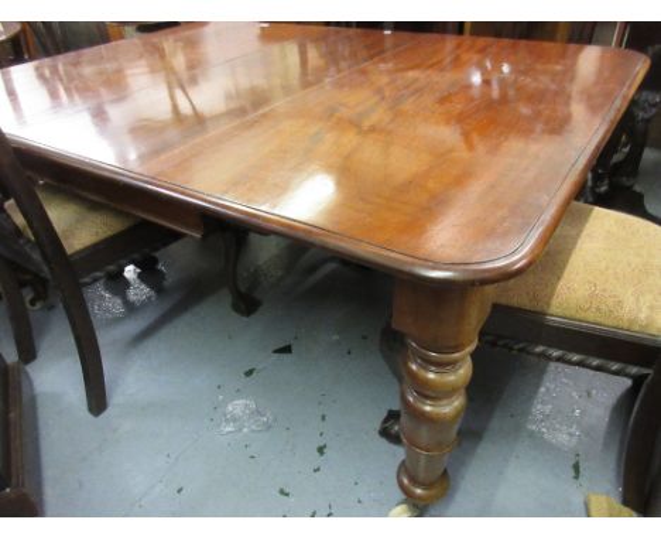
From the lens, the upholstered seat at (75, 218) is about 2.1 metres away.
